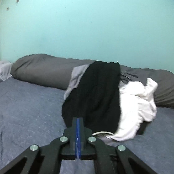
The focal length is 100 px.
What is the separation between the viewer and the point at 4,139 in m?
0.243

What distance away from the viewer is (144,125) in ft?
1.330

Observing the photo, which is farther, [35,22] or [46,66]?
[35,22]

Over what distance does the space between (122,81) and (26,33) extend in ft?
4.084

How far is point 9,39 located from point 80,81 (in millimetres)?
1413

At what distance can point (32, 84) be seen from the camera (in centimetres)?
73.1

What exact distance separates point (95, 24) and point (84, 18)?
0.439 ft

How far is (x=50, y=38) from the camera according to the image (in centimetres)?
89.0

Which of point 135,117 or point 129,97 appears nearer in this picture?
point 135,117

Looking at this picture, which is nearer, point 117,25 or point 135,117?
point 135,117

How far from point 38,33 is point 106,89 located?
39.73 inches

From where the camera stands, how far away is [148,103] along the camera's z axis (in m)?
0.463

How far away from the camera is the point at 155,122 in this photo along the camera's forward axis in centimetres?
42.8

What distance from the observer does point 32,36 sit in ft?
2.969

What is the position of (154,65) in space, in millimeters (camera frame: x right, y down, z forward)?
(694, -234, 785)

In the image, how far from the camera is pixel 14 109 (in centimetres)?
43.3

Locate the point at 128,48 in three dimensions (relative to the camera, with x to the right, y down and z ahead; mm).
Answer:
(400, -375, 793)

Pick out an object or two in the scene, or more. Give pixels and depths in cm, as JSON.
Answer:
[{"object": "long grey bolster", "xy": [40, 70], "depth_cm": 70.2}, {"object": "turquoise wall", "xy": [84, 28], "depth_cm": 80.4}]
